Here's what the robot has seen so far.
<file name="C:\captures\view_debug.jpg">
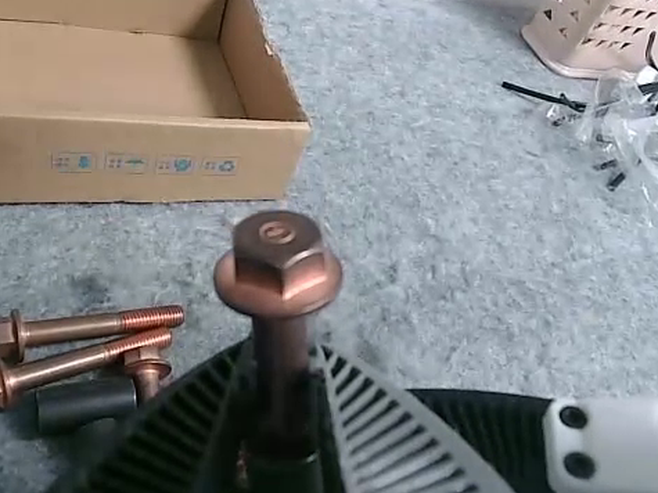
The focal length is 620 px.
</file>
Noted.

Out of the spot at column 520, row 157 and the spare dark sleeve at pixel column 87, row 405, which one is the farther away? spot at column 520, row 157
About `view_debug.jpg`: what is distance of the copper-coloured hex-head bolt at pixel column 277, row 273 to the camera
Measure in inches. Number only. 3.8
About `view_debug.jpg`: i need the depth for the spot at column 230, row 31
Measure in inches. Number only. 14.5
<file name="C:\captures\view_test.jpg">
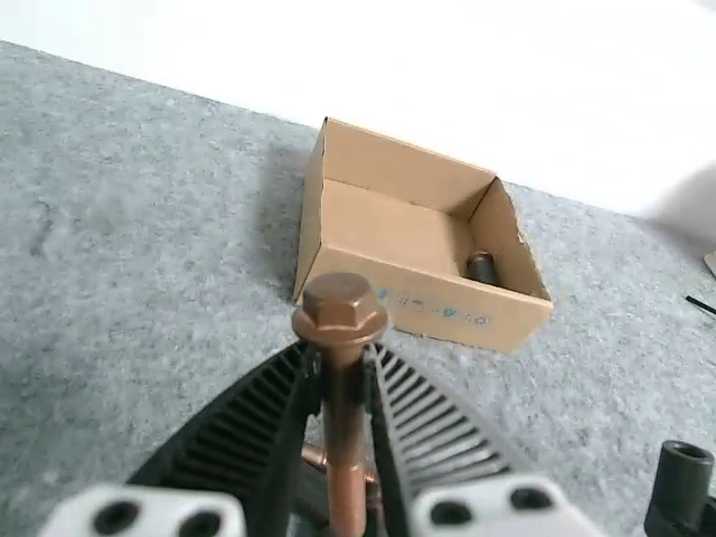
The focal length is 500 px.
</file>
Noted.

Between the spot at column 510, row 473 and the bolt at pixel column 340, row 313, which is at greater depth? bolt at pixel column 340, row 313
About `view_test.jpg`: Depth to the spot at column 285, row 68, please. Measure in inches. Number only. 16.7
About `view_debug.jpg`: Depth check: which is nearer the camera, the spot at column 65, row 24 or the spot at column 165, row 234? spot at column 165, row 234
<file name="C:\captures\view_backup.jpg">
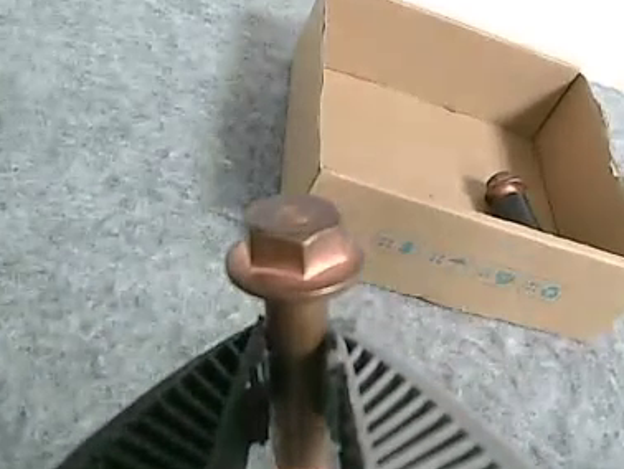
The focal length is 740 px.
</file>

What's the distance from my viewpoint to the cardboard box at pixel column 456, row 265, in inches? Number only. 11.6
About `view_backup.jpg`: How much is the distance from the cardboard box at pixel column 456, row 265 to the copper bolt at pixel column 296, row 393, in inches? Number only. 7.3
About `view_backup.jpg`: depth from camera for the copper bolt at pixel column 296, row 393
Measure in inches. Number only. 4.7
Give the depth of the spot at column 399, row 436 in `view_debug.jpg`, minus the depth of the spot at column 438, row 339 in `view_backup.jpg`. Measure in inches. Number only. -8.0
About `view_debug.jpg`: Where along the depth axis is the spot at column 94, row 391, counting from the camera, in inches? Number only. 8.6
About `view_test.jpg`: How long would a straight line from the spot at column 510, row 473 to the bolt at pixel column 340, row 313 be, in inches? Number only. 1.9
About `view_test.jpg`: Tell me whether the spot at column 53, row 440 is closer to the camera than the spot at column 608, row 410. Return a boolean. True
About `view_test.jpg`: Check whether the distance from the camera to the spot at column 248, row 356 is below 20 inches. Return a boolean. True
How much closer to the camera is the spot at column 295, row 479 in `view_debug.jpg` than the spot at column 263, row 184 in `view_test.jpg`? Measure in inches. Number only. 10.1
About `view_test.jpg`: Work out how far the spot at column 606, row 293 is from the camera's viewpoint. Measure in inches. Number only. 17.1
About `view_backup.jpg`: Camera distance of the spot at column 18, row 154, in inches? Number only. 11.3
